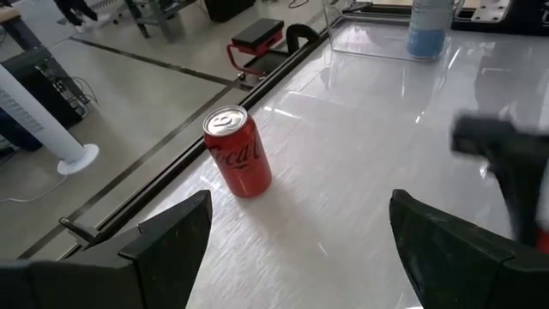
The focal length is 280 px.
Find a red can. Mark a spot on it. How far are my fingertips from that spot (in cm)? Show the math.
Where the fingertips would meet: pixel (302, 205), depth ≈ 11.0 cm
Red can: pixel (232, 134), depth ≈ 31.6 cm
Ahead = object depth - fingertip depth = 31.6 - 11.0 = 20.6 cm
Right of the fingertips ≈ -6.1 cm
Down from the fingertips ≈ -4.5 cm
Straight-line distance = √(ahead² + right² + down²) = √(20.6² + (-6.1)² + (-4.5)²) = 22.0 cm
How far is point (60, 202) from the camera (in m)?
1.818
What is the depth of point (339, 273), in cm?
30.7
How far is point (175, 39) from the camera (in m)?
3.363
